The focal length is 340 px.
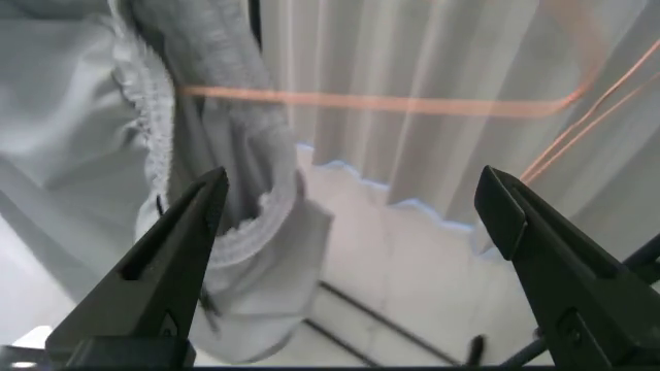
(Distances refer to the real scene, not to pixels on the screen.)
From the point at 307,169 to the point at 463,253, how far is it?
0.782 meters

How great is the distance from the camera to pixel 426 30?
1.066 m

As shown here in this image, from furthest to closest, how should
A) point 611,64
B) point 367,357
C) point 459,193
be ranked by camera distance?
point 459,193, point 367,357, point 611,64

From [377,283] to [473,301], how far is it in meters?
0.352

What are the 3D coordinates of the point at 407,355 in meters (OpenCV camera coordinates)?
(0.251, 0.545, 1.059)

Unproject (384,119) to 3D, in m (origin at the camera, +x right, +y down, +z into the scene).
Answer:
(0.224, -0.267, 1.366)

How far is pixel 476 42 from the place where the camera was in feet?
3.295

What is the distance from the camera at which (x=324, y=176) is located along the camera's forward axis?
1.602m

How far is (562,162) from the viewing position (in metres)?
1.031

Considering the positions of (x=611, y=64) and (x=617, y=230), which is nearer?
(x=611, y=64)

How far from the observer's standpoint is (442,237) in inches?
55.21

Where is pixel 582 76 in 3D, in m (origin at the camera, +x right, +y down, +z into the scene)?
(0.680, -0.289, 0.889)

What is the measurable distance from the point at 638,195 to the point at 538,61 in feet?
1.618

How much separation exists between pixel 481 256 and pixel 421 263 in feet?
0.853

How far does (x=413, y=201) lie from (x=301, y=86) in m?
0.724

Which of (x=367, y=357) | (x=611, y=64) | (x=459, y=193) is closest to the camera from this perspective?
(x=611, y=64)

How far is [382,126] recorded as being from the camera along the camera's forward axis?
54.84 inches

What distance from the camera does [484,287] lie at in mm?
1256

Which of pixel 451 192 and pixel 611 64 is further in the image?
pixel 451 192

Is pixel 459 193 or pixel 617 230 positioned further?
pixel 459 193

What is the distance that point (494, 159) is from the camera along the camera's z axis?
3.852 feet

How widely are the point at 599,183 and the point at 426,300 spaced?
2.141 ft

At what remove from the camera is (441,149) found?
1292mm
